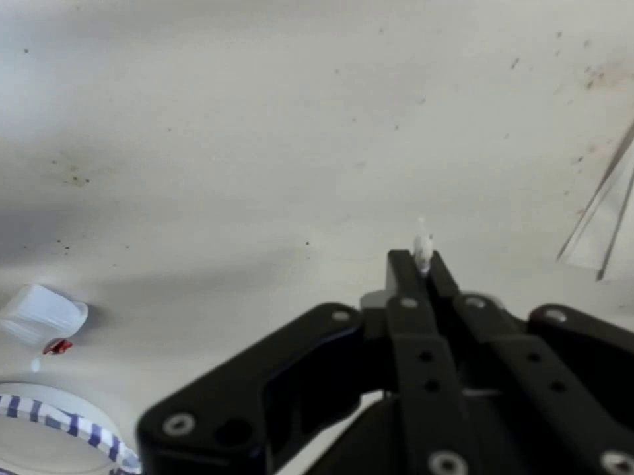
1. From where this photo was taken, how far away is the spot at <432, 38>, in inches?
7 inches, roughly.
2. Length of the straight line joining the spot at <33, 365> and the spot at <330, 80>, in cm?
My estimate is 22 centimetres.
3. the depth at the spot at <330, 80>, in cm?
Maybe 20 centimetres.
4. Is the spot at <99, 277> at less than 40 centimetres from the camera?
yes
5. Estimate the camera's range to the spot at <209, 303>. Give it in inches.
About 10 inches from the camera.
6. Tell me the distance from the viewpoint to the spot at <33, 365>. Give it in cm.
Roughly 26 centimetres.
